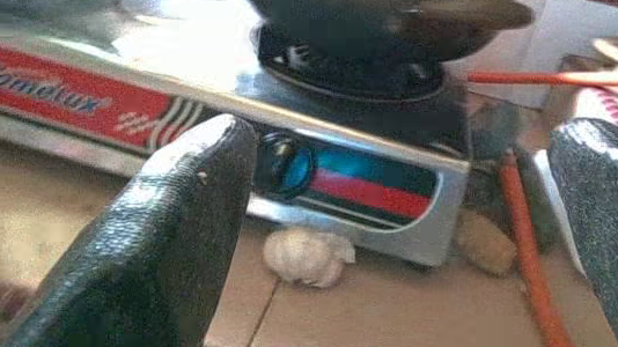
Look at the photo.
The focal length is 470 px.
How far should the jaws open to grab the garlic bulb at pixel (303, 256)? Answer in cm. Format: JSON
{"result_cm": 3.3}

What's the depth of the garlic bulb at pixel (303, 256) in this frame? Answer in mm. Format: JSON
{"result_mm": 311}

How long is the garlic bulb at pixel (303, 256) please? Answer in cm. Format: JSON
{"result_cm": 5.5}

